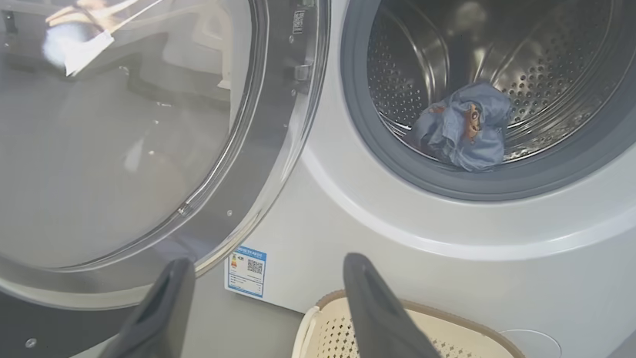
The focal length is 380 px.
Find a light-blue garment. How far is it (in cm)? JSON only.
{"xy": [435, 136], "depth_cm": 48.8}
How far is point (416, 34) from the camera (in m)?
0.618
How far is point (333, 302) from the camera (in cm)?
50.5
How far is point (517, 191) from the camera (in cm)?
42.7
